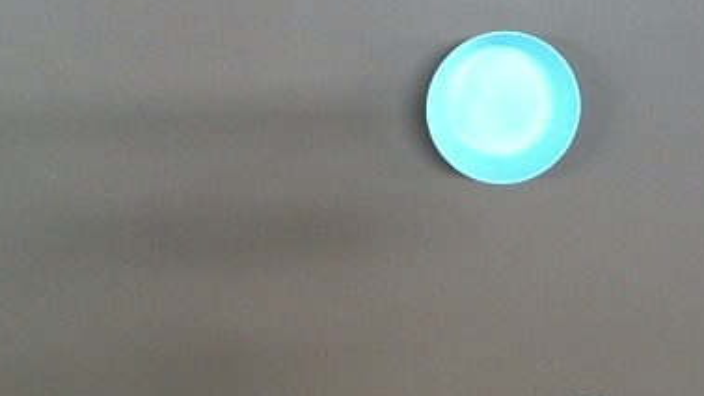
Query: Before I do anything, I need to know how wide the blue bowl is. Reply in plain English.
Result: I'd say 4.8 inches.
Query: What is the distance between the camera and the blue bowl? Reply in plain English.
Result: That's 23.5 inches.
